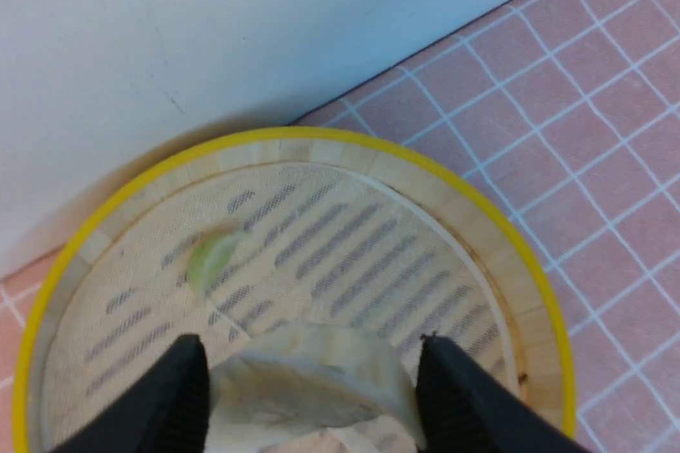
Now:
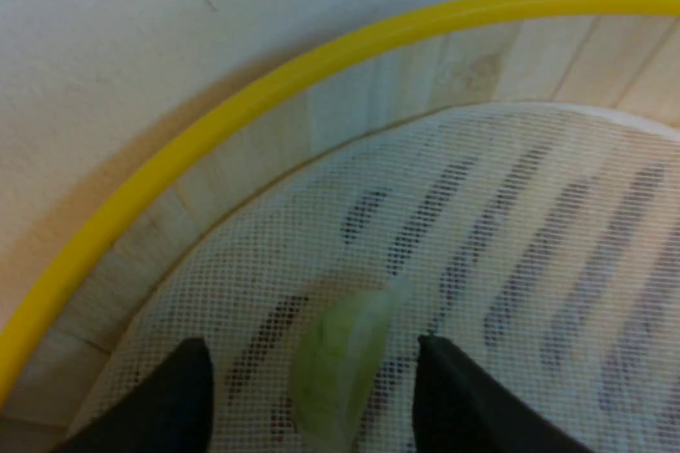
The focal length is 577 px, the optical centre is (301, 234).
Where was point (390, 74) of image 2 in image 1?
[251, 145]
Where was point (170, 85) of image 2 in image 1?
[154, 137]
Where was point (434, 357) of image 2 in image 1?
on the gripper
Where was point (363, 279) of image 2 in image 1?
[226, 230]
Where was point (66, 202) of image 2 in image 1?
[103, 177]
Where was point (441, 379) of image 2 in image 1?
on the gripper
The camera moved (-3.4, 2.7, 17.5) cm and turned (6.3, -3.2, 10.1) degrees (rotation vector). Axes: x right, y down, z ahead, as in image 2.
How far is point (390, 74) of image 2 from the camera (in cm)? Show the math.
Match in image 1: (251, 145)
Lens distortion: small
Without the rotation = (251, 145) rotated by (-6.3, 3.2, -10.1) degrees = (274, 216)
Parallax in y = 216 - 74 = 142 px
Pixels from centre = 216 - 234 = -18 px
Depth = (focal length × move down - pixels from centre × move ahead) / parallax = (577 × 2.7 - (-18) × 17.5) / 142 = (1557.9 - (-315)) / 142 = 1872.9 / 142 = 13.2 cm
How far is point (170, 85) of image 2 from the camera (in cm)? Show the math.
Match in image 1: (154, 137)
Lens distortion: small
Without the rotation = (154, 137) rotated by (-6.3, 3.2, -10.1) degrees = (180, 226)
Parallax in y = 226 - 85 = 141 px
Pixels from centre = 226 - 234 = -8 px
Depth = (focal length × move down - pixels from centre × move ahead) / parallax = (577 × 2.7 - (-8) × 17.5) / 141 = (1557.9 - (-140)) / 141 = 1697.9 / 141 = 12.0 cm
